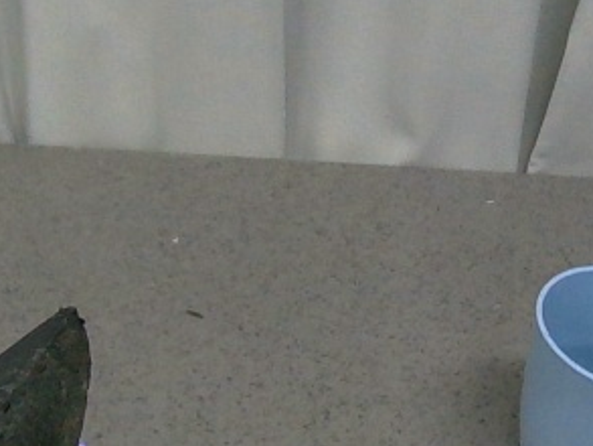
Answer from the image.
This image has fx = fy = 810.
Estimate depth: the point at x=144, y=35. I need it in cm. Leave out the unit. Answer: 60.4
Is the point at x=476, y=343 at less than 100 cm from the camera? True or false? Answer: True
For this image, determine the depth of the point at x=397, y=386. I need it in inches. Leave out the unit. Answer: 18.1
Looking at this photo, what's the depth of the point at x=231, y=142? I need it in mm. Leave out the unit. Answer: 655
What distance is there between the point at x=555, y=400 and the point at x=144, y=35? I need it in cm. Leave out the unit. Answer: 40.3
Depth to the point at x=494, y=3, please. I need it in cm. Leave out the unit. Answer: 56.3
